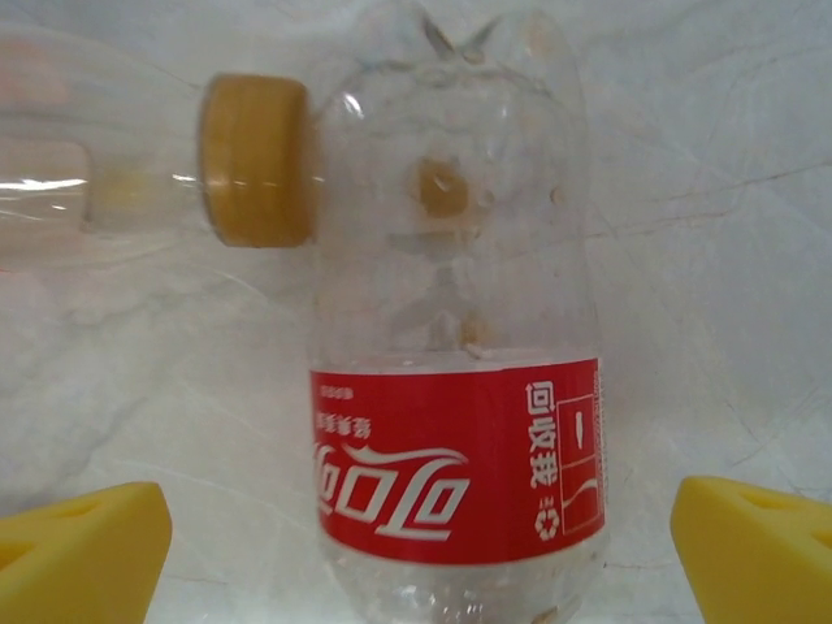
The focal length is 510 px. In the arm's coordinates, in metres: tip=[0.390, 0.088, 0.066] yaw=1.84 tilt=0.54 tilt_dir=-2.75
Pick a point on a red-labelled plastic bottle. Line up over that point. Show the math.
Red-labelled plastic bottle: pixel (455, 391)
Going straight down, the gripper lands at: (418, 506)
Offset right in the picture ≈ 0.007 m
Offset up in the picture ≈ 0.022 m
Picture right, in the arm's axes = (cos(yaw), sin(yaw)) = (cos(1.84), sin(1.84)) = (-0.266, 0.964)
Picture up, in the arm's axes = (-sin(yaw), cos(yaw)) = (-0.964, -0.266)
Move = offset right × picture right + offset up × picture up = 0.007 × (-0.266, 0.964) + 0.022 × (-0.964, -0.266) = (-0.023, 0.001) m
Goal = tip + move = (0.390, 0.088) + (-0.023, 0.001) = (0.367, 0.089) m
Length of the move = √((-0.023)² + 0.001²) = 0.023 m
Already lined up (within 0.02 m)? 0.023 ≥ 0.02, so no
